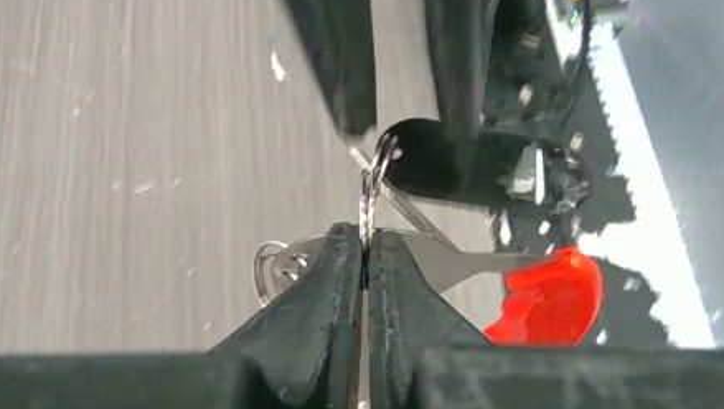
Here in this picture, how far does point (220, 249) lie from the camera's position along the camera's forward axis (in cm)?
54.8

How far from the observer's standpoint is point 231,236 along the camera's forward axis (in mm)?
551

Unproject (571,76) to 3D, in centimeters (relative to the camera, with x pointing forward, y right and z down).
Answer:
(56.0, 16.7, -10.2)

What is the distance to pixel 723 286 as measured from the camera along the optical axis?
0.486 metres

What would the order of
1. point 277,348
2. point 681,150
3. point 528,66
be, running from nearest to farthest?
point 277,348, point 681,150, point 528,66

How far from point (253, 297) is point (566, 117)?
0.902ft

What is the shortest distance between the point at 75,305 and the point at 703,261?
1.504 ft

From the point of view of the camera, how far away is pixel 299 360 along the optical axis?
3.14 inches

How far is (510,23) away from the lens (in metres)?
0.552

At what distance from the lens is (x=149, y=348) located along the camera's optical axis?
1.726ft

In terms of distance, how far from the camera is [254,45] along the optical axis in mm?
619

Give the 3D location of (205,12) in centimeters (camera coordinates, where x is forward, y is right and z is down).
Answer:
(64.1, -14.3, -17.6)

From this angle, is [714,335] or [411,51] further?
[411,51]

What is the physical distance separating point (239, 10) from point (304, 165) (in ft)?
0.568

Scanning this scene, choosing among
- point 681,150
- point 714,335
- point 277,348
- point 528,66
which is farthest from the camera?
point 528,66

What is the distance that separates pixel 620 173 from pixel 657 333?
0.119 metres

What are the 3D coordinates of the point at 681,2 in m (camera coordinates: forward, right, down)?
(0.577, 0.267, -0.168)

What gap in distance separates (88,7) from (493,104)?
0.392 m

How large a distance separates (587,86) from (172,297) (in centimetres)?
36.0

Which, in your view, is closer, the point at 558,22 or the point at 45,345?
the point at 45,345

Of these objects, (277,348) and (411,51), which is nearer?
(277,348)

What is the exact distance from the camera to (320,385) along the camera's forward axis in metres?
0.071

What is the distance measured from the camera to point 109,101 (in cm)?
61.7
